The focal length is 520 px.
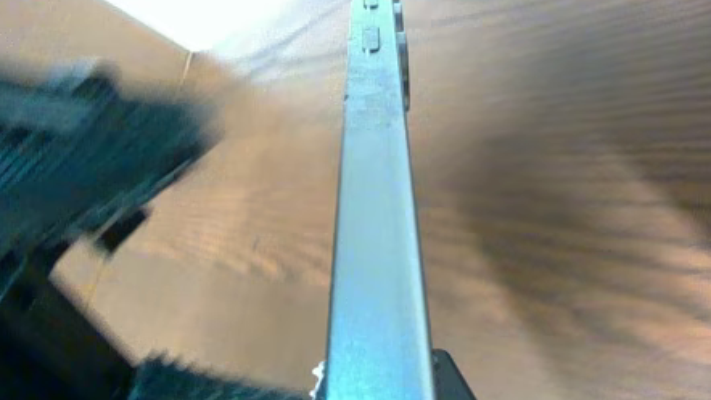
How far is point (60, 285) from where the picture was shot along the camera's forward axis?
0.142 meters

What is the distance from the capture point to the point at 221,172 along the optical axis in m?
0.604

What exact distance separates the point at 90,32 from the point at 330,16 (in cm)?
44.4

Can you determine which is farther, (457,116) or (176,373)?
(457,116)

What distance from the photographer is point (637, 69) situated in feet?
0.841

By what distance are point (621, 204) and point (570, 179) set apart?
32mm

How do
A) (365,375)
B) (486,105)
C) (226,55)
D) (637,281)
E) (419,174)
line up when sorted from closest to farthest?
(365,375) < (637,281) < (486,105) < (419,174) < (226,55)

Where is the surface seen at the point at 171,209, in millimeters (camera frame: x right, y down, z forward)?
(-235, 13, 676)

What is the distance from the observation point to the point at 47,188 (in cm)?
6.8

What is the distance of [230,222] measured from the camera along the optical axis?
20.85 inches

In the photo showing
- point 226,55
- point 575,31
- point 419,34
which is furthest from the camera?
point 226,55

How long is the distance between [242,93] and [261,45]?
0.229 feet

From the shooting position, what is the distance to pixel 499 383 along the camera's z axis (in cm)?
24.4

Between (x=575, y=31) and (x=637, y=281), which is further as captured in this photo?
(x=575, y=31)

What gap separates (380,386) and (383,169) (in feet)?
0.130

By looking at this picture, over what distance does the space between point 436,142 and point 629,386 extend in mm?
193

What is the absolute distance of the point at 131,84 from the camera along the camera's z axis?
2.729 feet

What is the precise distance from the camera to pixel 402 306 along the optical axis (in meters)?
0.073

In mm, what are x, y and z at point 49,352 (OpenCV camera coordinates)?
(-77, 38, 133)

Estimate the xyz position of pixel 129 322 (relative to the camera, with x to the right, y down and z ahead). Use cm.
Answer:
(-26.8, 14.5, 62.5)

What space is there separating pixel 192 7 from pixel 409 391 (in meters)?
0.820

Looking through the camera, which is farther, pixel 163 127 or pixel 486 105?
pixel 486 105

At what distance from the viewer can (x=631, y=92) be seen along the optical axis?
0.253m
